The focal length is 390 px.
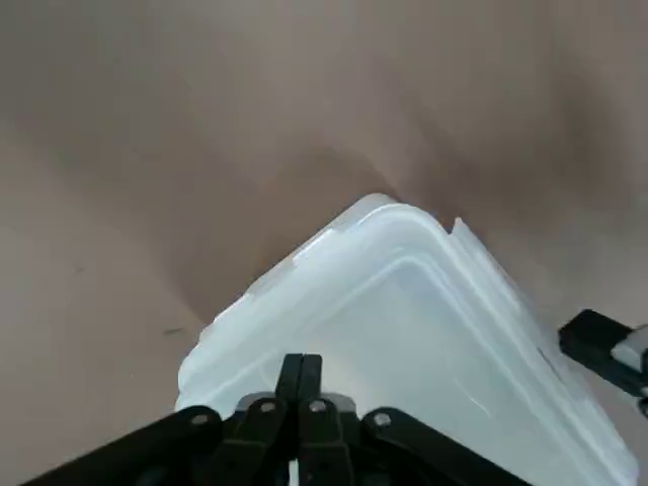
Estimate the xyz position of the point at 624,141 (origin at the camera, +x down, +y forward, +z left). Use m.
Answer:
(-0.071, 0.258, -0.198)

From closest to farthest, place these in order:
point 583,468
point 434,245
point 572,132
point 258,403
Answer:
point 258,403, point 434,245, point 583,468, point 572,132

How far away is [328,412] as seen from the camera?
105mm

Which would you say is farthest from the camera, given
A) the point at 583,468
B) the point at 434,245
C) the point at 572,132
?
the point at 572,132

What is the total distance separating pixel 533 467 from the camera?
0.816 ft

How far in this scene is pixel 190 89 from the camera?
0.858 feet

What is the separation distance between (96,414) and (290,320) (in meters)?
0.275

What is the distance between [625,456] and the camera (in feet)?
0.653

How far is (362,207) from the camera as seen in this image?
26.3 centimetres

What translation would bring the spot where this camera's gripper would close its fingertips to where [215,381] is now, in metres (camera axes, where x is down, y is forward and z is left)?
(0.008, 0.018, 0.041)

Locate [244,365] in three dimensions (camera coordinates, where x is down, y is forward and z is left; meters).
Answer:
(0.051, 0.173, 0.036)

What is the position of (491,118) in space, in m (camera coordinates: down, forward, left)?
(-0.086, 0.258, -0.109)

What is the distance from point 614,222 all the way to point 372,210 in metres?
0.210

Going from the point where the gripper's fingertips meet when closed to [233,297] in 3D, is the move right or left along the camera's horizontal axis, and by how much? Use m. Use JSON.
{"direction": "left", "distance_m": 0.062}

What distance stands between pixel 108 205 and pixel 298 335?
0.198m

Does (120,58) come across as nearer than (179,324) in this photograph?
Yes

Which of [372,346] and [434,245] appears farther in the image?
[372,346]

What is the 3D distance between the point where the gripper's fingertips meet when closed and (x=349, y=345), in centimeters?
13.7

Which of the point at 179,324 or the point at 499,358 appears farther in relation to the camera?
the point at 179,324

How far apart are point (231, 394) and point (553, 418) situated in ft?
0.529

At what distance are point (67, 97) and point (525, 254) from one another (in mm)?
339

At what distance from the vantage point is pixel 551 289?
11.32 inches

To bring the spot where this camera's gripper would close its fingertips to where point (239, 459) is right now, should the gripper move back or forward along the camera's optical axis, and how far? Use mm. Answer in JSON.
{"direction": "back", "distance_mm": 76}

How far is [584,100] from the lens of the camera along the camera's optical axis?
252 millimetres

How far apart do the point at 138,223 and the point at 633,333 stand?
303mm

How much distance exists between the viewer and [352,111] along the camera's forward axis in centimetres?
26.1

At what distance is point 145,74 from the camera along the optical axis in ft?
0.854
